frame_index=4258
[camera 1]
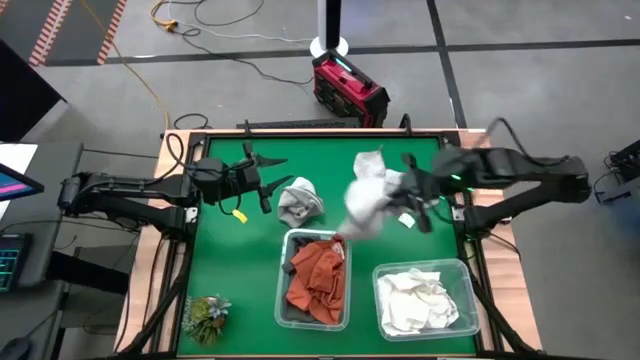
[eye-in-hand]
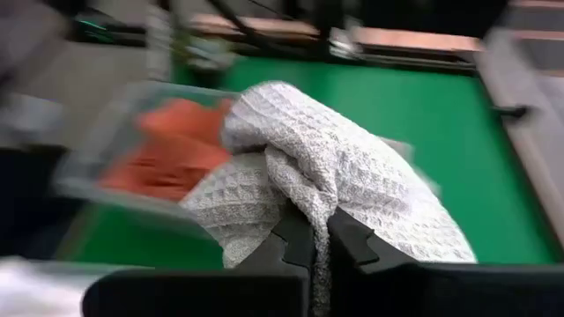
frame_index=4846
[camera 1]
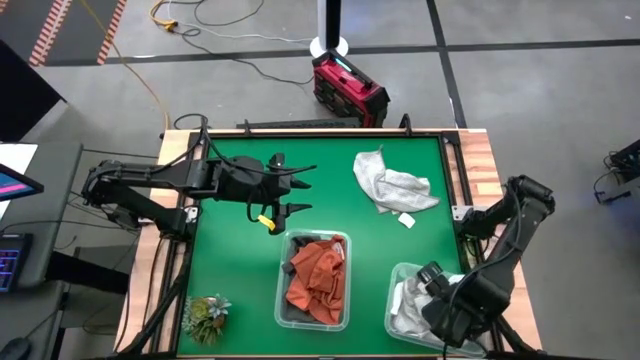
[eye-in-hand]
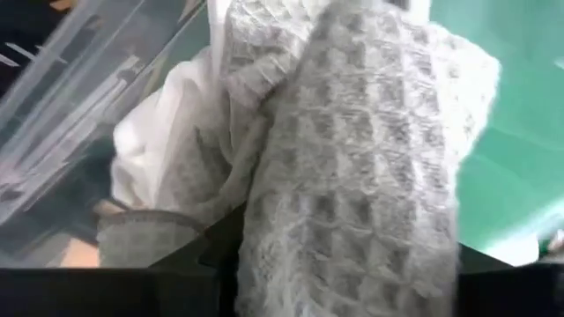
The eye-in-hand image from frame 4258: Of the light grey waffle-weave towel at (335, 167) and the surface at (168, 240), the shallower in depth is the light grey waffle-weave towel at (335, 167).
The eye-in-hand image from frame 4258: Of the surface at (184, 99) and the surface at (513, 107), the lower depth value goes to the surface at (184, 99).
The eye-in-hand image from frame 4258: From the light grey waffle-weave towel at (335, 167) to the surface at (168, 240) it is 40.2 cm.
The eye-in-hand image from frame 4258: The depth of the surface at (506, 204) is 47.9 cm.
